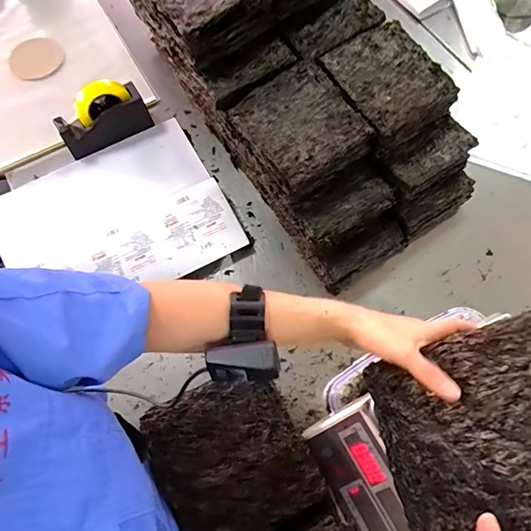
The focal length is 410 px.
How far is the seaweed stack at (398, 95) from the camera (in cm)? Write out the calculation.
Endpoints: (358, 35), (424, 128)
Actual size: about 21.2 cm
Size in the image = sqrt((424 - 358)^2 + (128 - 35)^2) = 114 px
Distance from the camera = focal length * actual size / size in the image = 410 * 21.2 / 114 = 76.2 cm
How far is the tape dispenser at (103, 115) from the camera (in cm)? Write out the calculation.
Endpoints: (59, 134), (141, 96)
Actual size: about 20.1 cm
Size in the image = sqrt((141 - 59)^2 + (134 - 96)^2) = 90 px
Distance from the camera = focal length * actual size / size in the image = 410 * 20.1 / 90 = 91.6 cm
